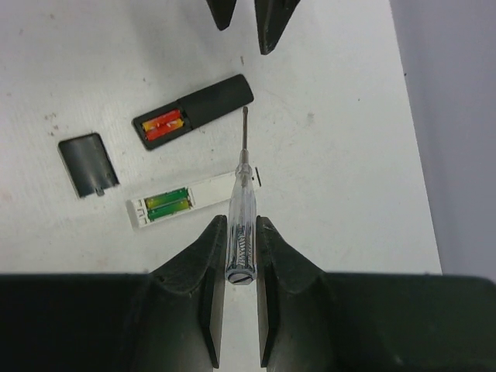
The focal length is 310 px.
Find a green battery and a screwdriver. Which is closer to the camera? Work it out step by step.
Green battery: pixel (180, 194), depth ~ 32.0 cm
Screwdriver: pixel (242, 261), depth ~ 12.2 cm
Comparison: 12.2 < 32.0
Answer: screwdriver
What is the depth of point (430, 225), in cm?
59.3
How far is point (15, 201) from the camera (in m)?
0.27
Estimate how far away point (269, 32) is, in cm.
24.7
